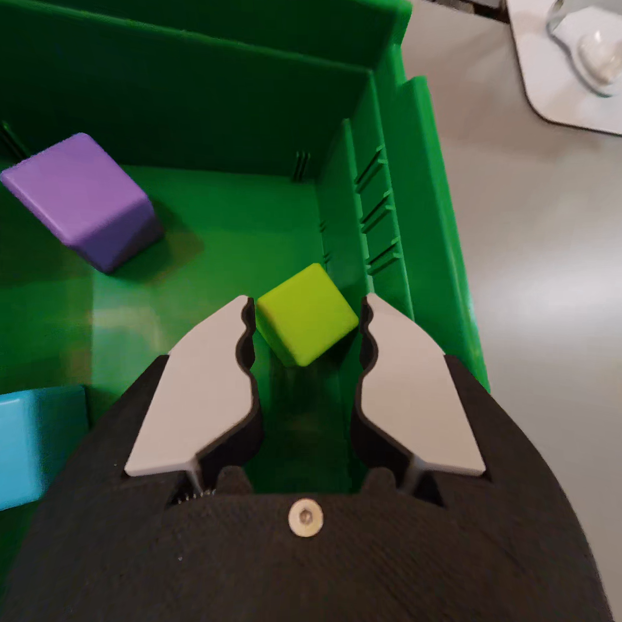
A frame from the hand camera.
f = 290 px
estimated 3D distance, point column 143, row 312 to point column 475, row 51	38.4 cm
depth to point column 140, row 115	15.0 cm
more distant of point column 475, row 51 / point column 283, row 143	point column 475, row 51
lens-to-point column 93, row 293 distance	15.8 cm
estimated depth of point column 37, row 229	15.8 cm
